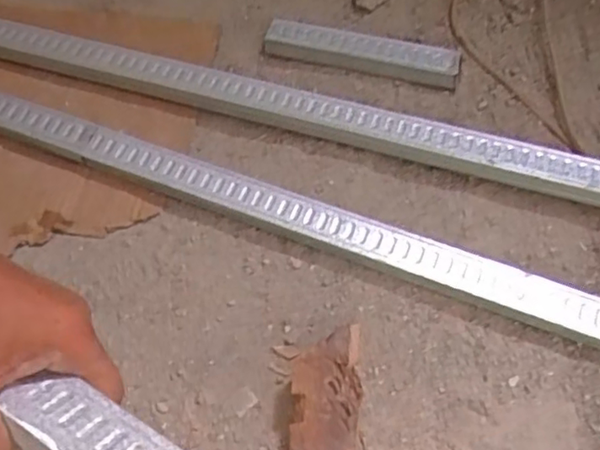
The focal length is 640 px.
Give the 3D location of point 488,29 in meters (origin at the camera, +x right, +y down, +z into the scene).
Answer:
(0.188, -0.195, 0.636)

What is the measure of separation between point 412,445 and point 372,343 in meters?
0.08

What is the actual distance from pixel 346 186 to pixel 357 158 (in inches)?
1.22

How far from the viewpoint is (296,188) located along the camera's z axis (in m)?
0.56

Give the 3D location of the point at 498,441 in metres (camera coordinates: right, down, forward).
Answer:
(0.146, 0.159, 0.468)

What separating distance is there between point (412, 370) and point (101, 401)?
0.873 feet

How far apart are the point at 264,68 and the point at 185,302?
25.0 cm

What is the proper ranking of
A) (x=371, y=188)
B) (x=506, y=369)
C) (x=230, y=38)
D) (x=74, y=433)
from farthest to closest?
(x=230, y=38) → (x=371, y=188) → (x=506, y=369) → (x=74, y=433)

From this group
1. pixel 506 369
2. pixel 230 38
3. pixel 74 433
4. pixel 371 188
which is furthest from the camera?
pixel 230 38

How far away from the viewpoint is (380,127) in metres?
0.56

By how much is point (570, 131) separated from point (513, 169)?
0.09 metres

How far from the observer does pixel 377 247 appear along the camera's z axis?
514 millimetres

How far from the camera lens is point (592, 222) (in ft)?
1.76

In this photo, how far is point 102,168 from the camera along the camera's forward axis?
569mm

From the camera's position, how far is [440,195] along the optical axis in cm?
55.6

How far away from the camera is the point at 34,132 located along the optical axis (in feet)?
1.88

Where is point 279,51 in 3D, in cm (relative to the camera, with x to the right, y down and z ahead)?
(-2.0, -16.8, 61.8)

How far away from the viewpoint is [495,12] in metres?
0.65

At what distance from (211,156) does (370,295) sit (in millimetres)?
197

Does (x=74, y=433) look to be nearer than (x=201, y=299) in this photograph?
Yes

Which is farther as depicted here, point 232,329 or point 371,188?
point 371,188

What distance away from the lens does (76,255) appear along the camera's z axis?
547mm
